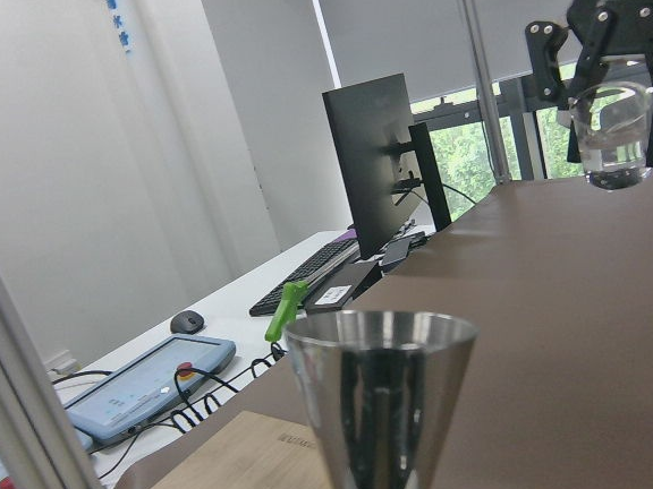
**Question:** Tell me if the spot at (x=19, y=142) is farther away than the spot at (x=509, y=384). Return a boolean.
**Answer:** true

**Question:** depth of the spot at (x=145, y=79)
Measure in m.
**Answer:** 2.51 m

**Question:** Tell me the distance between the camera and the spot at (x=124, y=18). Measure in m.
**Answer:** 2.44 m

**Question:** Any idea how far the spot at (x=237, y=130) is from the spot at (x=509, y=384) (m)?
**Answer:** 2.10 m

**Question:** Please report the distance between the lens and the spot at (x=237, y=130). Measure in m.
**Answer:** 2.45 m

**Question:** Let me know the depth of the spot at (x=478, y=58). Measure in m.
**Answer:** 1.33 m

